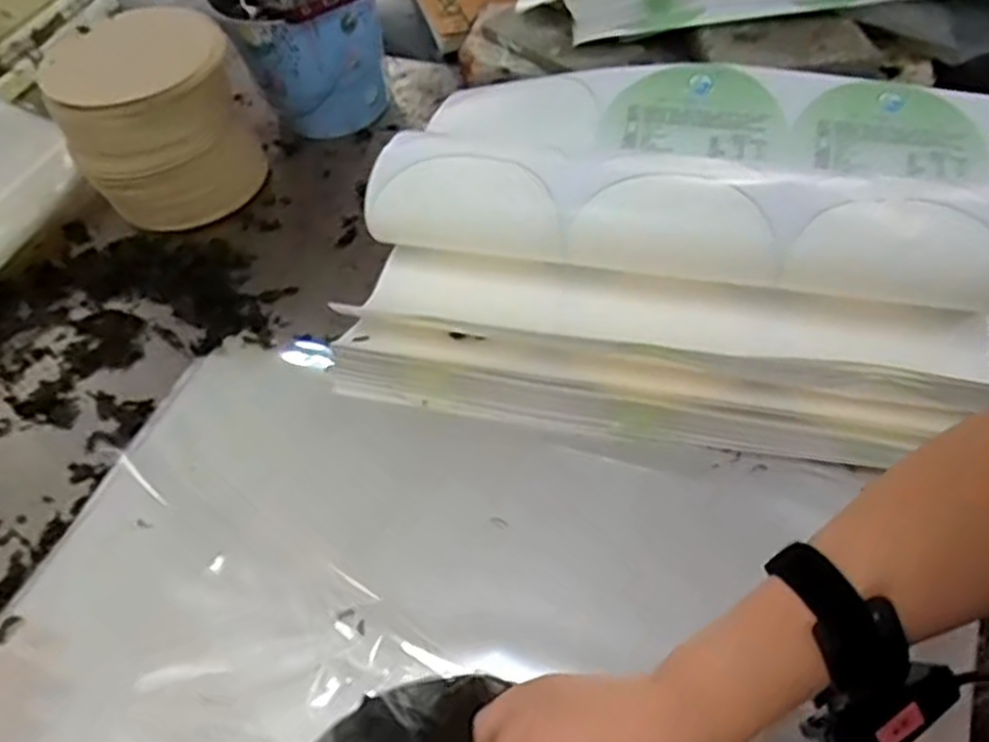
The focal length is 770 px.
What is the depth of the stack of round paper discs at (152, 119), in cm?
68.9
